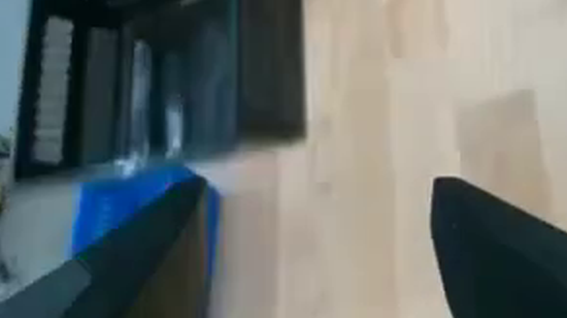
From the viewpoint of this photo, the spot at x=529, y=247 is 7.9 cm away.
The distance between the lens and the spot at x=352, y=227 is 40.9 cm.
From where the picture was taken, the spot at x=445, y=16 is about 41.1 cm away.
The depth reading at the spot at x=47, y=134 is 30.0 cm.
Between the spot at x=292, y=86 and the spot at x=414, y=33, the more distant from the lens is the spot at x=414, y=33.
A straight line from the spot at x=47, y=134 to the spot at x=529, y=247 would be 26.4 cm long.
